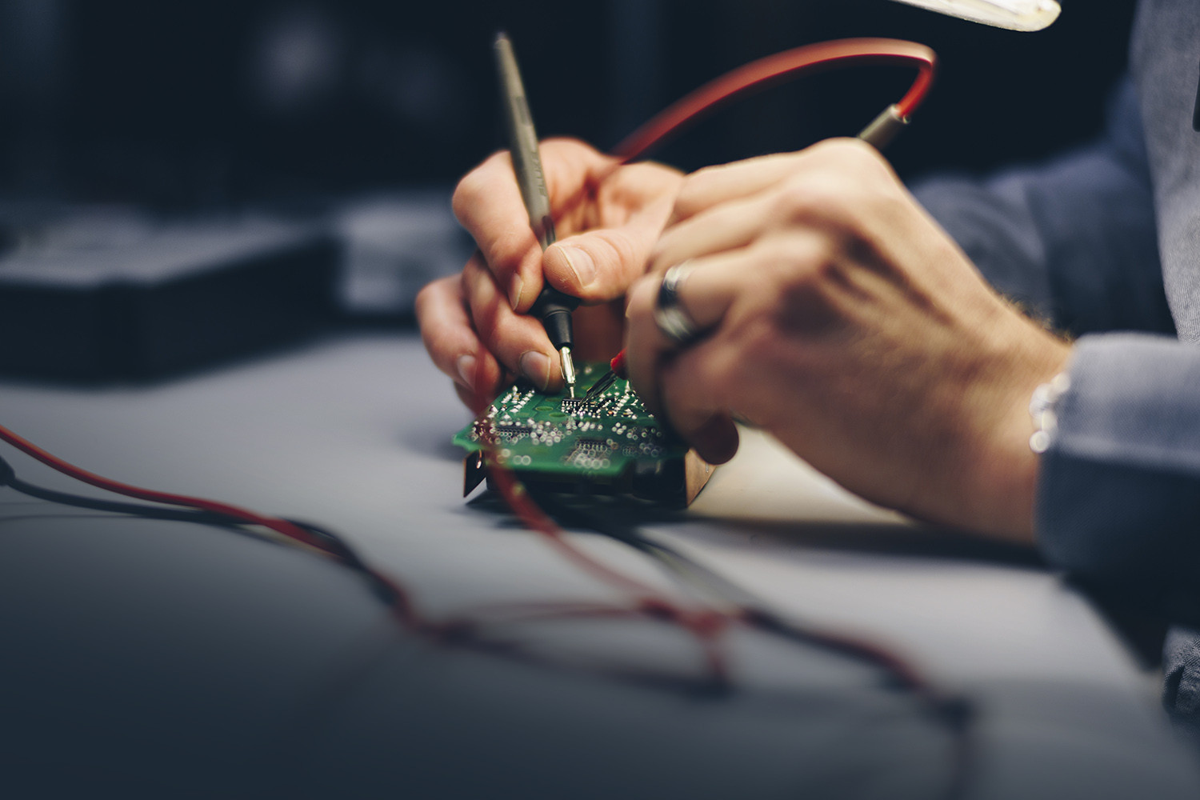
1. The spot at [1195, 569] or the spot at [725, 187]: which one is nearer the camera?
spot at [1195, 569]
2. depth from camera for the white bracelet
Use inches.
12.2
3. Figure out whether the silver ring on finger or the spot at [777, 658] is nearer the camera.
spot at [777, 658]
4. Report the depth value at the spot at [839, 316]. Use inches.
12.5
5. I'd like to know the distance between the white bracelet @ [1046, 411] and the silver ring on finger @ [674, 309]. Use inches.
4.1
